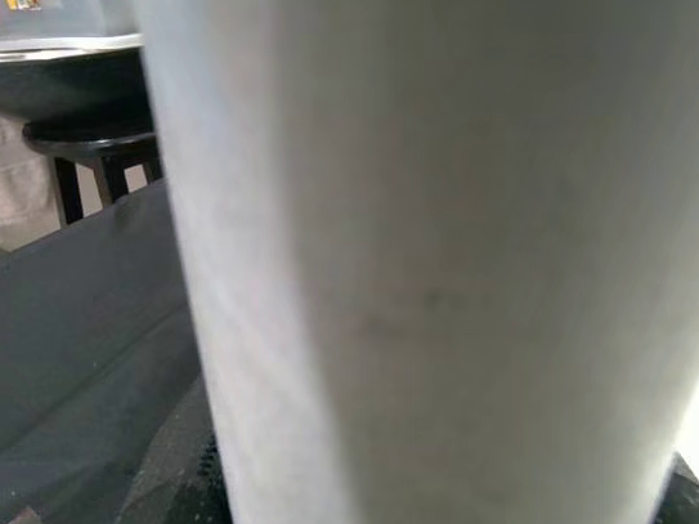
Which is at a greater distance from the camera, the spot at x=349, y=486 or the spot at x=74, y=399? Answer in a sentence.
The spot at x=74, y=399 is the more distant one.
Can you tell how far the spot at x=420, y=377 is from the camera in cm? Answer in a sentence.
The spot at x=420, y=377 sits about 5.3 cm away.
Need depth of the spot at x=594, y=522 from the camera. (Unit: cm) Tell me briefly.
6.2 cm.
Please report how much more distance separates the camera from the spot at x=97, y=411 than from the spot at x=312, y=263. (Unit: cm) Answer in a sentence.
The spot at x=97, y=411 is 15.1 cm farther back.
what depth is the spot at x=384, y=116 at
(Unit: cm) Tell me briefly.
4.5 cm, roughly.
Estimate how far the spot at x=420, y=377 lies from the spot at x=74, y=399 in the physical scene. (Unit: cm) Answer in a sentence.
The distance is about 19.9 cm.
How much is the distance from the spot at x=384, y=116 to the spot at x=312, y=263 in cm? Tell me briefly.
Around 1.6 cm.
